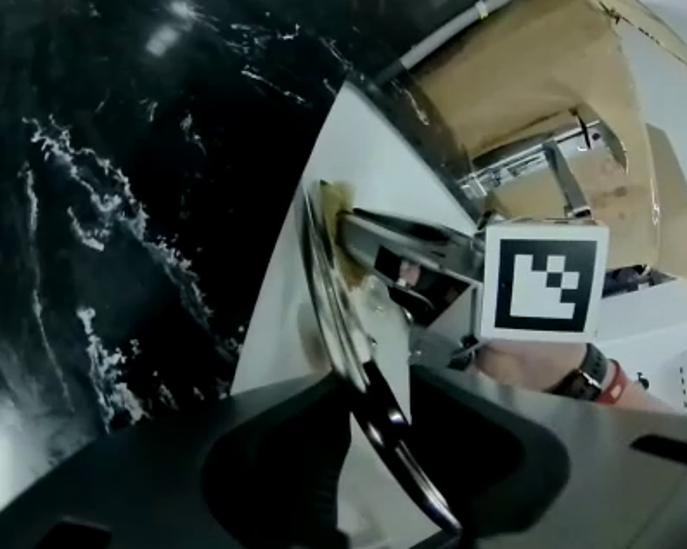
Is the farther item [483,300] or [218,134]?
[483,300]

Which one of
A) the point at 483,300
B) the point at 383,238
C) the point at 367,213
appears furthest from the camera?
the point at 367,213

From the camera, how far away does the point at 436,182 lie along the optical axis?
0.869 ft

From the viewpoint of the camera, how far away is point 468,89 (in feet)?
0.913

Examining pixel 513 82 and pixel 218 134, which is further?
pixel 513 82

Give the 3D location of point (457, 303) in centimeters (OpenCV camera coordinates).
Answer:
(6.4, 1.8, 13.9)

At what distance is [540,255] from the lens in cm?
10.8

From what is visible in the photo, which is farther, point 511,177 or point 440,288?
point 511,177

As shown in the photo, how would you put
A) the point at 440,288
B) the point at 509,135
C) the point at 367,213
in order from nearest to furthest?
the point at 440,288
the point at 367,213
the point at 509,135

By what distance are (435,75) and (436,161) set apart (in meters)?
0.227

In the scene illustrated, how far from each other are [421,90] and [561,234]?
0.252 metres

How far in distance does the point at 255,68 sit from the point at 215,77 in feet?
0.078

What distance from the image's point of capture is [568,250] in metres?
0.101

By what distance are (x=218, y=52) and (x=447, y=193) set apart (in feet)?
0.851

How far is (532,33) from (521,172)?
18.5cm

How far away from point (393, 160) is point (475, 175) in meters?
0.124

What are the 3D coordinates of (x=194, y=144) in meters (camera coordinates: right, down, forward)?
(-0.051, -0.042, 0.076)

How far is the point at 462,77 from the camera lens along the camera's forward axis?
28.3 cm

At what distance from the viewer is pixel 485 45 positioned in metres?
0.248

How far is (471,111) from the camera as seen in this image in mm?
280

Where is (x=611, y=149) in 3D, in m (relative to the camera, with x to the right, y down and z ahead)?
(0.286, -0.128, 0.175)

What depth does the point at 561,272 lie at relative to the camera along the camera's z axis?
0.105 m

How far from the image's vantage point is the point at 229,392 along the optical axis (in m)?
0.071
